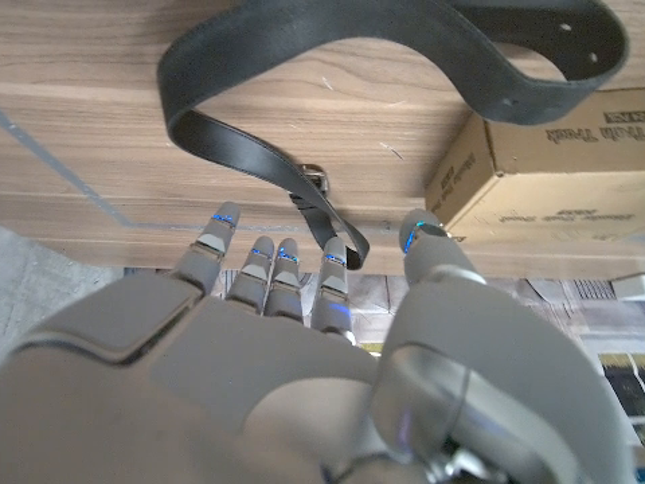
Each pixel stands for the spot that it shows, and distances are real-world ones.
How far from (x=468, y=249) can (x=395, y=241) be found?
0.493ft

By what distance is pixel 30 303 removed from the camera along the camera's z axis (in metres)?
0.526

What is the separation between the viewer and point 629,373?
708mm

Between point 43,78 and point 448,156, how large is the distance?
1.160ft

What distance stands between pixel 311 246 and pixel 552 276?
0.619 m

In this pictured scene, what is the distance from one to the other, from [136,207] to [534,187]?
1.526 ft

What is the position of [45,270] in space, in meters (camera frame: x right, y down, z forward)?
(-0.557, 0.054, 0.561)

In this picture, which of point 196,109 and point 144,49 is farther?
point 196,109

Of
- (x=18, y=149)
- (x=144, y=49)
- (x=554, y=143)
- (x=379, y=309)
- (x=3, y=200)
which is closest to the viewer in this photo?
(x=144, y=49)

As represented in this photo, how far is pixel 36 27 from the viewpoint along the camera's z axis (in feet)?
0.617

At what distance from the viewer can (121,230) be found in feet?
1.609

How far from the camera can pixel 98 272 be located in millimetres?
720

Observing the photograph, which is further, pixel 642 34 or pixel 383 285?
pixel 383 285

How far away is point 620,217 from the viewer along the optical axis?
29.8cm

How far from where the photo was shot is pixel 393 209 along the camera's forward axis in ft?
1.413

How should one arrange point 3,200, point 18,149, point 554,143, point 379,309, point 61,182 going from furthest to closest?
point 379,309 → point 3,200 → point 61,182 → point 18,149 → point 554,143

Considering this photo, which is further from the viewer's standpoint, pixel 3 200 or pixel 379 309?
pixel 379 309

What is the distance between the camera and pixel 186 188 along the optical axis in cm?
37.1

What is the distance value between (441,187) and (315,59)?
0.179 m

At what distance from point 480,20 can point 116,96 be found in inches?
10.64

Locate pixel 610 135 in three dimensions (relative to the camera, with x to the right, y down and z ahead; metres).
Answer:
(0.213, -0.073, 0.240)

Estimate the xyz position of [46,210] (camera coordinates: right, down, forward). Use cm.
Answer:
(-41.1, -4.3, 41.9)

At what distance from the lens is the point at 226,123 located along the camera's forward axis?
271 mm
